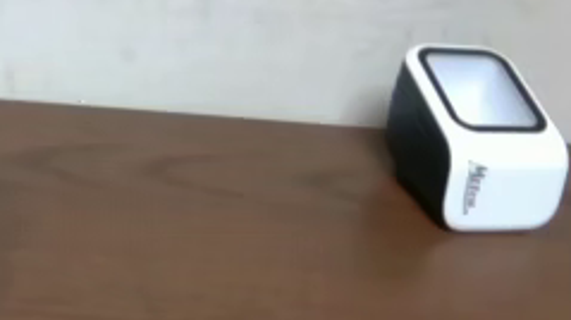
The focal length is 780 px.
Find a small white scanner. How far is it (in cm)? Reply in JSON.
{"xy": [471, 137], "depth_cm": 47.9}
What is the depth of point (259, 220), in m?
0.486
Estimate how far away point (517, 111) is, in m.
0.505
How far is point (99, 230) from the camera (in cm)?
45.4
